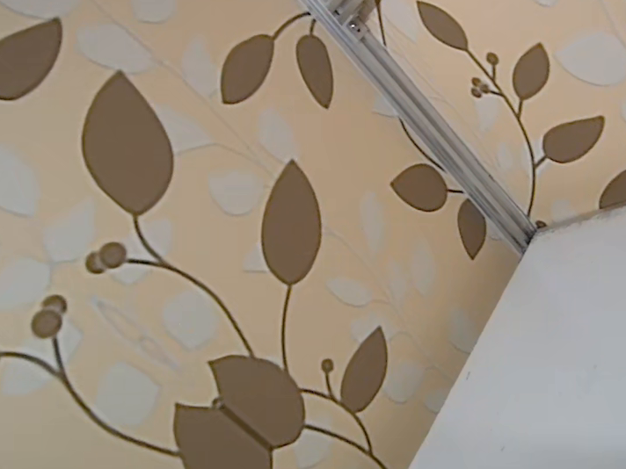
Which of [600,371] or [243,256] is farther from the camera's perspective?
[243,256]

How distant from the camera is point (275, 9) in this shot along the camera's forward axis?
2.743ft

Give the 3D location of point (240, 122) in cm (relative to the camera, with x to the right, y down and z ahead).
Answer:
(-8.4, -13.2, 78.0)

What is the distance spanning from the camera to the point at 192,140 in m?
0.751

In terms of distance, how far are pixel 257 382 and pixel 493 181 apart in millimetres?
453

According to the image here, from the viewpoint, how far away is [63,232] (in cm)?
67.5

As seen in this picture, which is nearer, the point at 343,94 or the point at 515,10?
the point at 515,10

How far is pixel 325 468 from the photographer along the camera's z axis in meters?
0.729

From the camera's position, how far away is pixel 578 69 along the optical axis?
0.666 m

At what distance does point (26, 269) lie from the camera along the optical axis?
654 millimetres

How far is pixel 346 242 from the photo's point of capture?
80.4 centimetres

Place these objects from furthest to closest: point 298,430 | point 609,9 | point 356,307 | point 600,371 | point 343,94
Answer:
point 343,94, point 356,307, point 298,430, point 609,9, point 600,371

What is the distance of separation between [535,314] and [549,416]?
171 millimetres

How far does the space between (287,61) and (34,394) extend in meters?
0.483

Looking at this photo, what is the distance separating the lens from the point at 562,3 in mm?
626

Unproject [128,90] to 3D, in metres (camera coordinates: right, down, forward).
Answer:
(-0.206, -0.155, 0.735)

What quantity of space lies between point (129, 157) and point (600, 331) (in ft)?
1.810

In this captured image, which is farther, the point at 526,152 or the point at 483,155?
the point at 483,155

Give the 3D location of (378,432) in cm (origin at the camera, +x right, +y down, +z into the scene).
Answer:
(9.1, 24.5, 76.5)

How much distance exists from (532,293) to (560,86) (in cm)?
24.7

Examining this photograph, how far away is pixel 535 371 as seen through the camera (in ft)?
2.040

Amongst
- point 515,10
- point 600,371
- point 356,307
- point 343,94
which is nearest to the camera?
point 600,371

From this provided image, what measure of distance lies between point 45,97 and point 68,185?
0.306ft
